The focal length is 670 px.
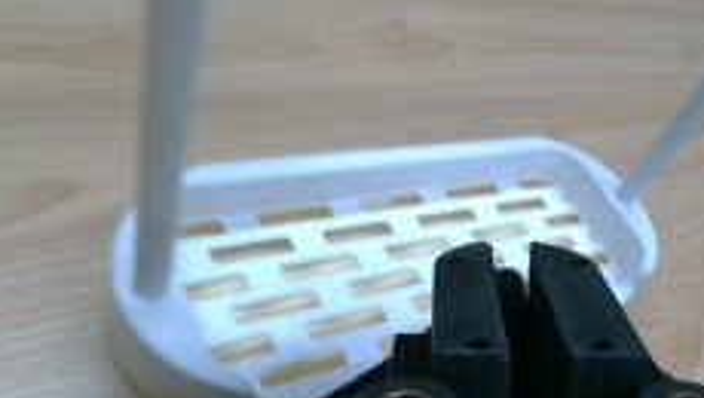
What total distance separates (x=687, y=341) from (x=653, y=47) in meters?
0.211

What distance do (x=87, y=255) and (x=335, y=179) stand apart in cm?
6.7

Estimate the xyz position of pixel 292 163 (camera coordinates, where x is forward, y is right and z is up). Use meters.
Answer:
(0.185, -0.015, 0.009)

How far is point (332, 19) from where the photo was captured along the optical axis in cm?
28.6

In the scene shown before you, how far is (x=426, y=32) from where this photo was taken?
0.992 feet

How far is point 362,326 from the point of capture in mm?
171

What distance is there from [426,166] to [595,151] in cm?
11.2

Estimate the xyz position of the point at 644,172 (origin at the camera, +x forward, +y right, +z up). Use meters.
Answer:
(0.208, 0.095, 0.009)

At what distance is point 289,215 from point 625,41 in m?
0.260

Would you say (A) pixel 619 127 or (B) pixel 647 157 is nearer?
(B) pixel 647 157

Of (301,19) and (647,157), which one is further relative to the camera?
(301,19)

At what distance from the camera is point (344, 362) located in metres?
0.162

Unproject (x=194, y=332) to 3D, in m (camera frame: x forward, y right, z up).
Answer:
(0.143, -0.032, -0.028)

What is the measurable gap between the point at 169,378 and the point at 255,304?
1.23 inches

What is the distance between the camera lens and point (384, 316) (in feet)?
0.576

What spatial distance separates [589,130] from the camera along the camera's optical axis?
0.951 ft

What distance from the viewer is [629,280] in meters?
0.203

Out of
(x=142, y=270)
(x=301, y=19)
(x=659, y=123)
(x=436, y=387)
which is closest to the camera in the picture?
(x=436, y=387)

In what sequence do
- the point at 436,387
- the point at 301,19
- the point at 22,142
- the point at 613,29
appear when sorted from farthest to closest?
1. the point at 613,29
2. the point at 301,19
3. the point at 22,142
4. the point at 436,387

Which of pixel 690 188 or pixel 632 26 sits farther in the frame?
pixel 632 26

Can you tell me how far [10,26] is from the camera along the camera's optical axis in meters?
0.228

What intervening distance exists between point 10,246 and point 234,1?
0.138 m

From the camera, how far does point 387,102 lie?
259 millimetres
